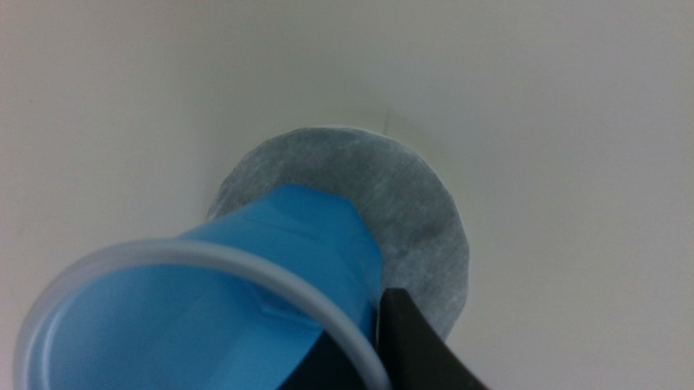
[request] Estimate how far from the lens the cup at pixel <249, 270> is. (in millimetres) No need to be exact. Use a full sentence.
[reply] The picture puts the cup at pixel <249, 270> at a depth of 148 millimeters.
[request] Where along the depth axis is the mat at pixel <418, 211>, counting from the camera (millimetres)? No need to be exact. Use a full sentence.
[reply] The mat at pixel <418, 211> appears at a camera distance of 142 millimeters.
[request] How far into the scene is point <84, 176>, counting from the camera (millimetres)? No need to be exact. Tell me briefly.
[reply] Measured from the camera, point <84, 176> is 169 millimeters away.
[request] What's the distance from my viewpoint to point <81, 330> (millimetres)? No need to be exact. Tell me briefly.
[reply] Point <81, 330> appears at a camera distance of 172 millimeters.
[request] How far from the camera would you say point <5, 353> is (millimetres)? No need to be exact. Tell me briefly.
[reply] The scene depth at point <5, 353> is 183 millimeters.
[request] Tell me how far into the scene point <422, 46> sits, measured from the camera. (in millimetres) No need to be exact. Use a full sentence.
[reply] Seen from the camera, point <422, 46> lies at a depth of 143 millimeters.
